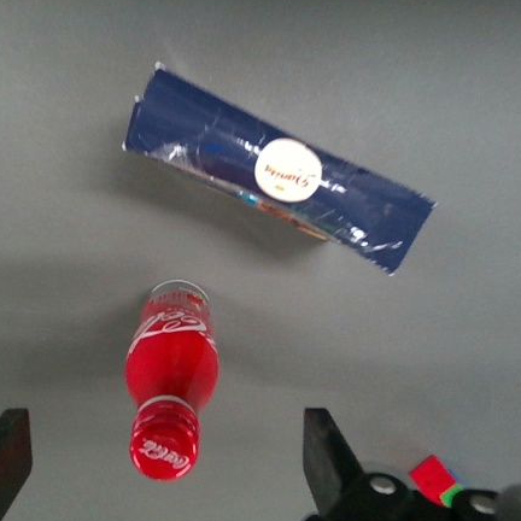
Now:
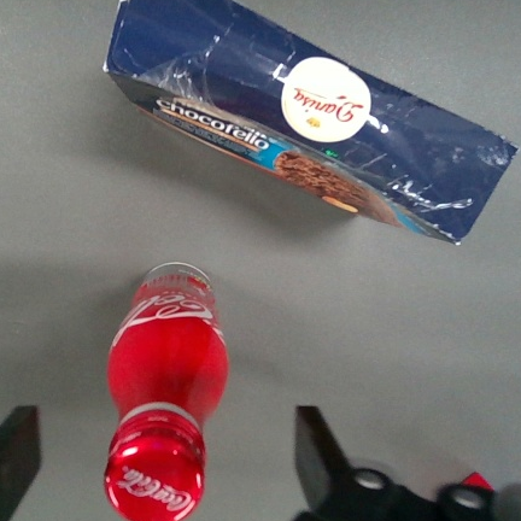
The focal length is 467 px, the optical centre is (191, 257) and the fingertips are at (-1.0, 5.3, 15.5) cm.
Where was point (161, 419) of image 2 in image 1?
[168, 406]
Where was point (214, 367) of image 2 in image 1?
[207, 369]
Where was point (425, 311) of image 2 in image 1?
[386, 319]
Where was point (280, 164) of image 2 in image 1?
[261, 204]
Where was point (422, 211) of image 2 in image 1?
[364, 251]
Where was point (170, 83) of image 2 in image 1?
[172, 160]
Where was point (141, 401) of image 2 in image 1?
[153, 394]
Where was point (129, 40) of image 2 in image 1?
[142, 128]
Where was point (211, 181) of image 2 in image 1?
[207, 213]
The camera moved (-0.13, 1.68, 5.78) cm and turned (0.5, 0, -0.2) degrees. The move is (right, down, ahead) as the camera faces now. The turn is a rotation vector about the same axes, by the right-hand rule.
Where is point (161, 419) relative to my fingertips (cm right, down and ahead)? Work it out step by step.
Match in image 1: (168, 406)
Lens distortion: small
With the camera's turn undone = (168, 406) rotated by (-0.5, 0, 0.2) degrees = (167, 410)
Shift in y = 410 − 419 = -9 px, too small to triangulate
Depth by eye ≈ 13.5 cm
Right of the camera = (x − centre x) × depth / focal length = (161 − 191) × 13.5 / 467 = -0.9 cm
Down from the camera = (y − centre y) × depth / focal length = (419 − 257) × 13.5 / 467 = 4.7 cm
From the fingertips = (right, down, depth) − fingertips = (-0.9, 4.7, 13.5) − (-1.0, 5.3, 15.5) = (0.1, -0.6, -2.0) cm
Would closing now pinch that exact spot? yes
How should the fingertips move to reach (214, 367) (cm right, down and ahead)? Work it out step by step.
Match in image 1: (207, 369)
Lens distortion: small
With the camera's turn undone = (207, 369) rotated by (-0.5, 0, 0.2) degrees = (207, 373)
Shift in x = 207 − 214 = -7 px, too small to triangulate
Depth by eye ≈ 18.5 cm
Right of the camera = (x − centre x) × depth / focal length = (214 − 191) × 18.5 / 467 = 0.9 cm
Down from the camera = (y − centre y) × depth / focal length = (367 − 257) × 18.5 / 467 = 4.4 cm
From the fingertips = (right, down, depth) − fingertips = (0.9, 4.4, 18.5) − (-1.0, 5.3, 15.5) = (1.9, -0.9, 3.0) cm
Would closing now pinch that exact spot? no
